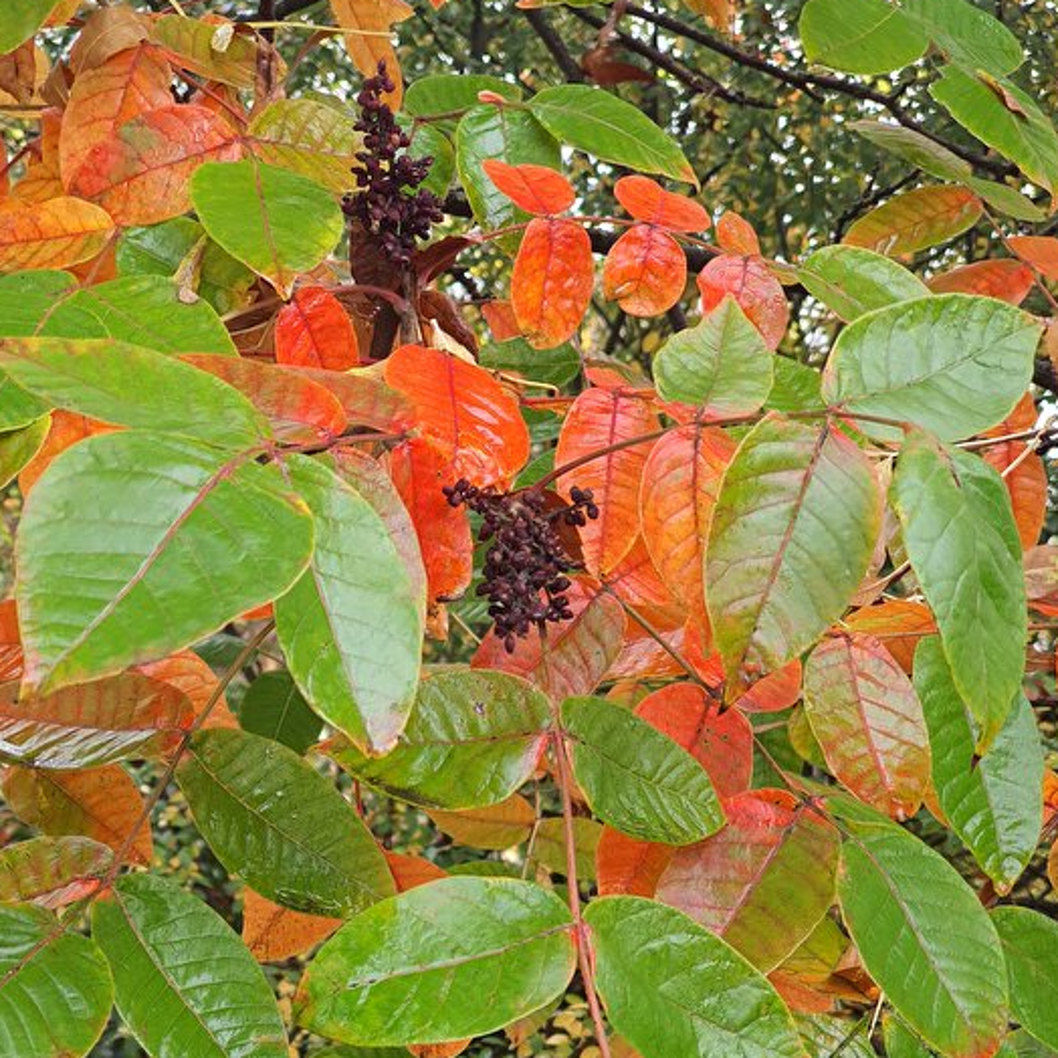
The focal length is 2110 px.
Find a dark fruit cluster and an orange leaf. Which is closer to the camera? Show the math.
Dark fruit cluster: pixel (390, 178), depth ≈ 71.1 cm
Orange leaf: pixel (683, 507), depth ≈ 64.4 cm
Comparison: 64.4 < 71.1
Answer: orange leaf
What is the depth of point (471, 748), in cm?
65.8
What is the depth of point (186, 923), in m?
0.643
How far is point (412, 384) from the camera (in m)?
0.631
